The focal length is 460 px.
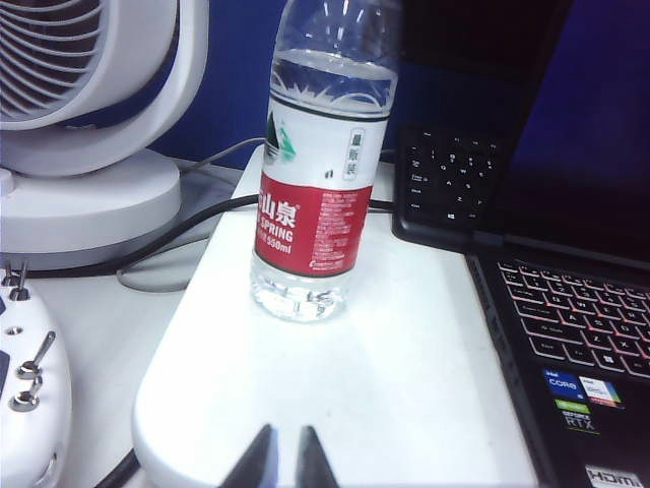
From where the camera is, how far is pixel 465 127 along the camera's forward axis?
568 mm

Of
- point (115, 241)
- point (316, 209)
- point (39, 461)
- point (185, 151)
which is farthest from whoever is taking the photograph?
point (185, 151)

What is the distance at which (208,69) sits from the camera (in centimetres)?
54.6

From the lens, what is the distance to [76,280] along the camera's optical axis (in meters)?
0.34

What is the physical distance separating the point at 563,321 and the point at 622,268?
12.3 cm

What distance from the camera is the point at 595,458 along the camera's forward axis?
19.9 centimetres

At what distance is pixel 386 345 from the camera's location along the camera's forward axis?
0.872 feet

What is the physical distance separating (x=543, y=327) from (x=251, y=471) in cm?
24.1

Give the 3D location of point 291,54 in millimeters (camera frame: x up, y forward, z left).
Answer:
(85, 206, 19)

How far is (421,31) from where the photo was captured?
41.1cm

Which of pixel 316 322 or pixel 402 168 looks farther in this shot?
pixel 402 168

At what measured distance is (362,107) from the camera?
0.21 meters

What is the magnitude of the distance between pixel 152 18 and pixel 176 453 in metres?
0.27

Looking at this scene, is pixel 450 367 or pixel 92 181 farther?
pixel 92 181

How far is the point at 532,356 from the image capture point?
0.25m

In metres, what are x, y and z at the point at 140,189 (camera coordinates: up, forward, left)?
(0.047, 0.387, 0.161)

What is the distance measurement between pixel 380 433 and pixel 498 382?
0.08 meters

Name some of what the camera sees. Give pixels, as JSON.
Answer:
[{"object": "water bottle", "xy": [318, 163]}]
